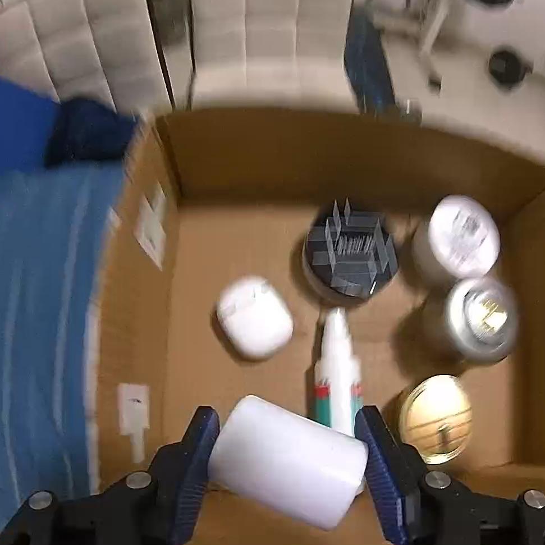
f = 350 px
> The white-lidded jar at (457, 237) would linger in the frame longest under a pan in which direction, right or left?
right
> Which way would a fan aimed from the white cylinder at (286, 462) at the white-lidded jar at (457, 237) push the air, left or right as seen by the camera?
right
